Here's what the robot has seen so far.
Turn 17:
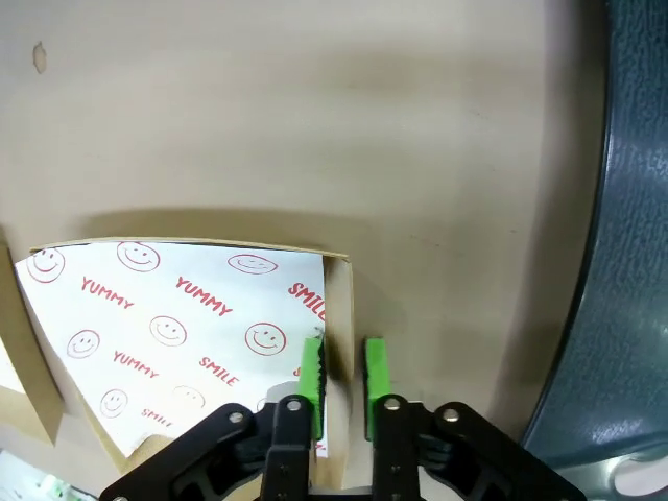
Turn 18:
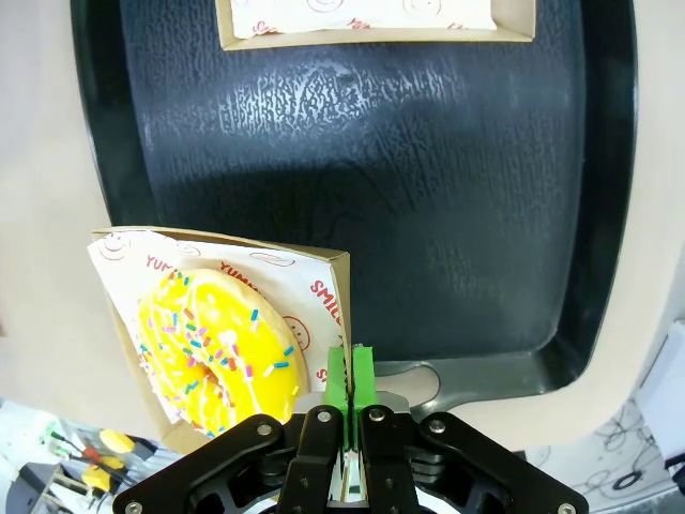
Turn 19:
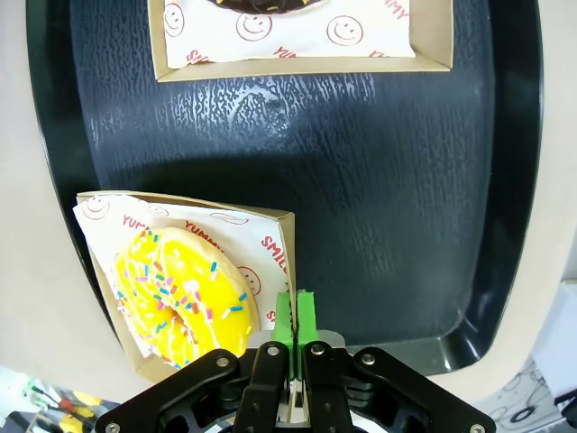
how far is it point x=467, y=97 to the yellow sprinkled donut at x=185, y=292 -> The distance is about 7.1 inches.
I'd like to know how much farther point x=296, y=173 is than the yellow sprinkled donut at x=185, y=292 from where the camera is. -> Point x=296, y=173 is farther by 1.4 inches.
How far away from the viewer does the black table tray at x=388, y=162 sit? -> The depth is 6.9 inches.
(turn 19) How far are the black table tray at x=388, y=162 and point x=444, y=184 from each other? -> Around 1.5 inches.
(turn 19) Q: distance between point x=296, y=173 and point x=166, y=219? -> They're about 3.0 inches apart.
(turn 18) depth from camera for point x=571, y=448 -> Around 61.5 inches.
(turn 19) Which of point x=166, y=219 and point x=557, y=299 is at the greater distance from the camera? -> The more distant is point x=557, y=299.
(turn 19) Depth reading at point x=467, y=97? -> I'd estimate 6.1 inches.
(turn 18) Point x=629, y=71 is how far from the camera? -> Around 5.2 inches.
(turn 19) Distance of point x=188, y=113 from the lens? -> It's roughly 6.6 inches from the lens.
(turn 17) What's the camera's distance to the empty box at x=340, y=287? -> The empty box at x=340, y=287 sits about 5.3 inches away.
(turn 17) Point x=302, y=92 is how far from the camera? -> Estimated at 4.6 inches.
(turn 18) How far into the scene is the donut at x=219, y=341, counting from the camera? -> That's 5.5 inches.
